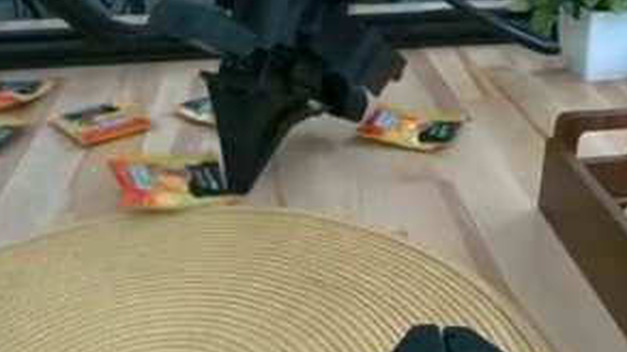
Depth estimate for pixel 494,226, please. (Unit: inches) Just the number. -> 17.2
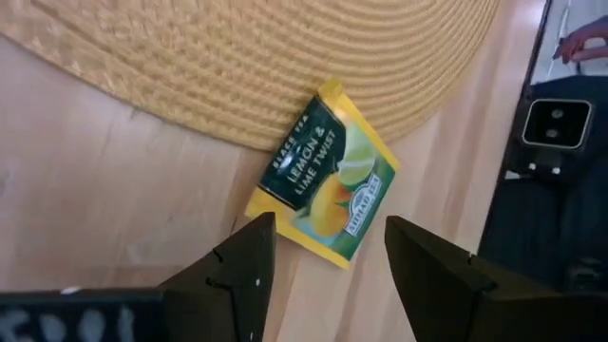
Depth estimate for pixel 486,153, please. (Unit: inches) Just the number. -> 10.3
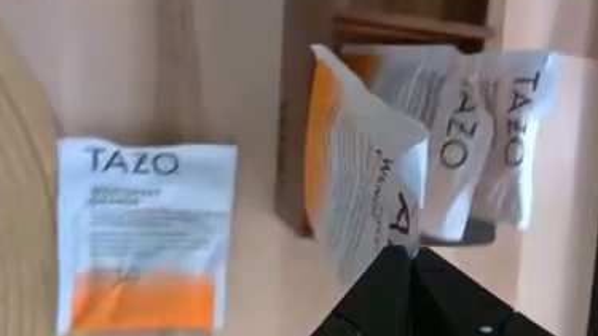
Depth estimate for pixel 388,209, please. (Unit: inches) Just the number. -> 4.2
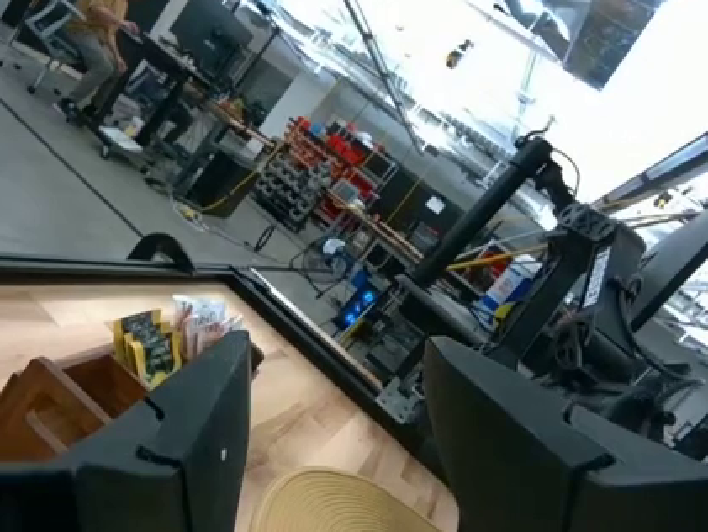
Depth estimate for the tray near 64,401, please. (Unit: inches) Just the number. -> 11.5
